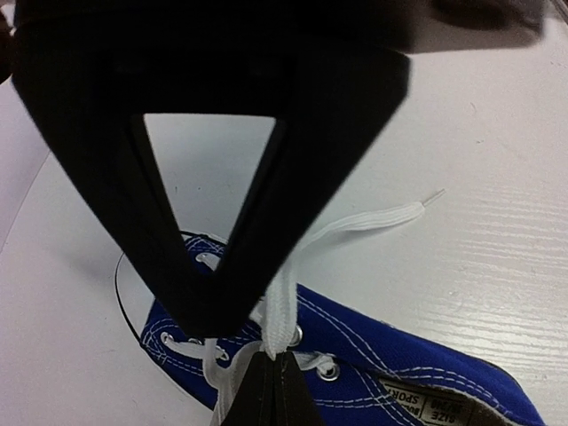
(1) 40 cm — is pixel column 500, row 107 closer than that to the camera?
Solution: yep
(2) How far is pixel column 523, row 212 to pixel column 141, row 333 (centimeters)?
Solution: 24 cm or so.
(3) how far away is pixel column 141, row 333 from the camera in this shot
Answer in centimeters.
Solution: It's about 15 cm away.
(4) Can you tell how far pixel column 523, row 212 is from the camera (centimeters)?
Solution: Estimated at 14 cm.
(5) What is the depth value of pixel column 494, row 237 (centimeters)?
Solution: Depth: 15 cm.
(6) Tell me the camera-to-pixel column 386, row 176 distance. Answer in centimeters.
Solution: Close to 19 cm.
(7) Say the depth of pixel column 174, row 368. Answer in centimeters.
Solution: Roughly 14 cm from the viewpoint.
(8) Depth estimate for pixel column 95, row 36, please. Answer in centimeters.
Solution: Approximately 3 cm.
